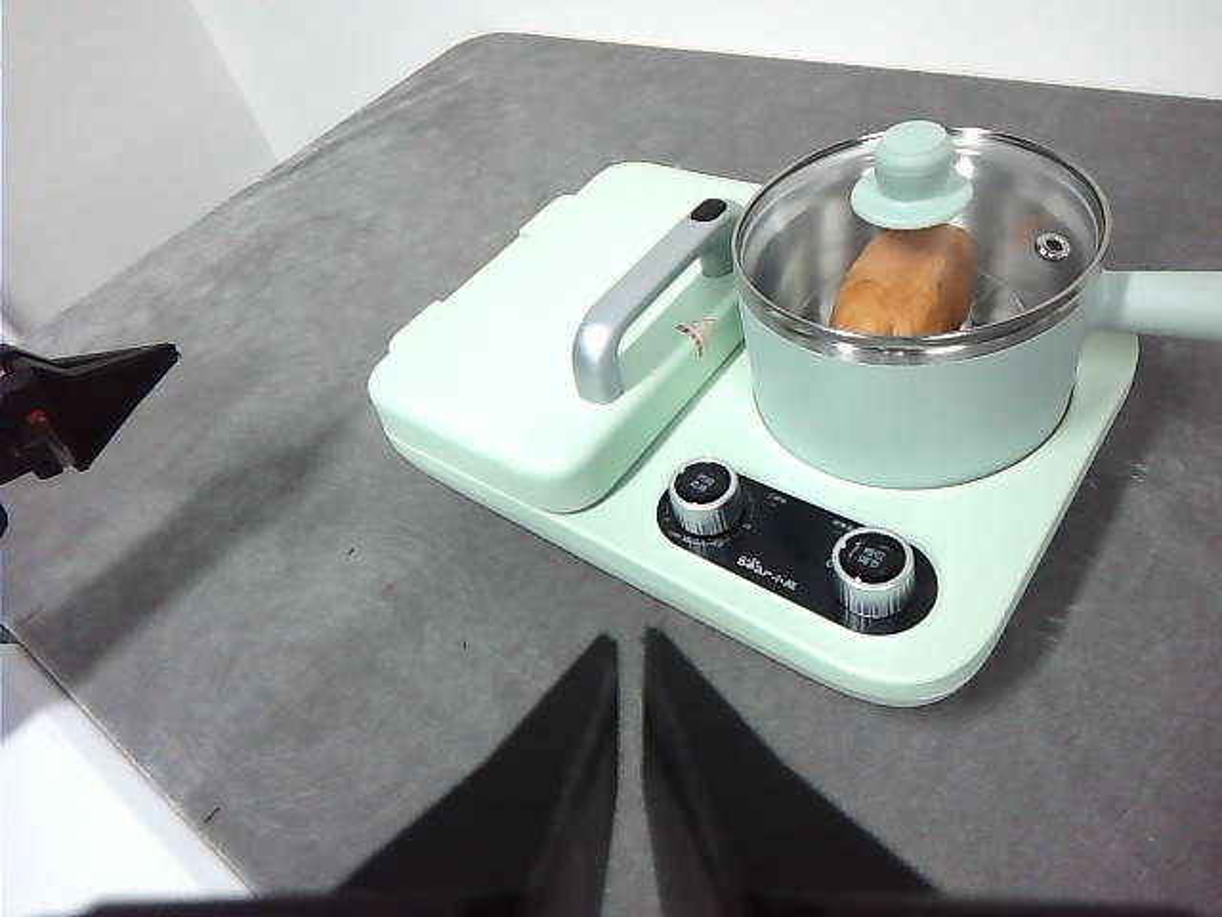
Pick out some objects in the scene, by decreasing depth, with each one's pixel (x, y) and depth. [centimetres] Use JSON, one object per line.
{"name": "mint green electric cooker", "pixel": [648, 381], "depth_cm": 43.8}
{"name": "brown bread", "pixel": [907, 281], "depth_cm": 37.0}
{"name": "glass pot lid", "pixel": [1039, 226], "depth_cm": 36.8}
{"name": "mint green pot", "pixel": [967, 404], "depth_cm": 35.5}

